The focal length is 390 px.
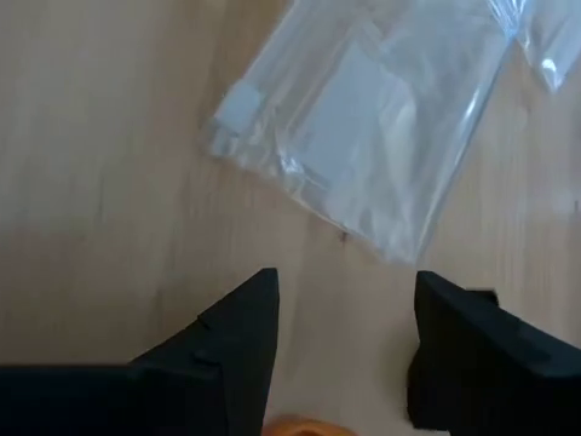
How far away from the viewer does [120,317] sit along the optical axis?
0.103 meters

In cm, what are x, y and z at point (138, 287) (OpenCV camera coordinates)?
(-4.0, 1.9, 10.6)

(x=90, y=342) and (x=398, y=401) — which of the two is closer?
(x=90, y=342)

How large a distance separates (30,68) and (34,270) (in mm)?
50

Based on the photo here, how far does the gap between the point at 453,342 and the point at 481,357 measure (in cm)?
1.0

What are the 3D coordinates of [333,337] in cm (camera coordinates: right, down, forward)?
(1.5, 4.1, 13.5)

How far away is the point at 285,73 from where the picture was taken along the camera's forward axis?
0.446 feet

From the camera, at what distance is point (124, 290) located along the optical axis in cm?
10.4

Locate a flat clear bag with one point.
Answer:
(374, 135)

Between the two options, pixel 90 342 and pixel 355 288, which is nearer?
pixel 90 342

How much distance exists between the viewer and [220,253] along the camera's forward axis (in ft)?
0.388

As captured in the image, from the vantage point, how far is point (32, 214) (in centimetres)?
9.6

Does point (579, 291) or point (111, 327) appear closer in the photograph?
point (111, 327)

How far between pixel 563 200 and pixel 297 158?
0.590ft

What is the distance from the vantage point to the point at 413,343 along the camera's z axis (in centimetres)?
15.2

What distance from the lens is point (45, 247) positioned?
9.7cm

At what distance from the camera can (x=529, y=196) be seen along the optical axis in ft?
0.670

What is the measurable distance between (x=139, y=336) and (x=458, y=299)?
3.15 inches
